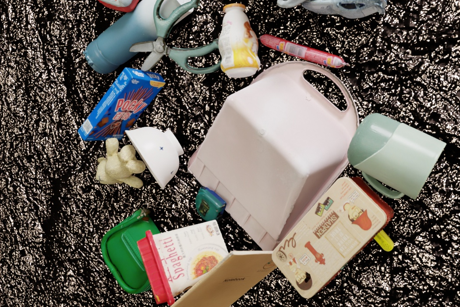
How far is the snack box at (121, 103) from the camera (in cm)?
72.0
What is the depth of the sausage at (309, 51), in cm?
61.5
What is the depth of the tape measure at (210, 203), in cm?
68.3
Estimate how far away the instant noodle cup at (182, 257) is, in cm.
64.5
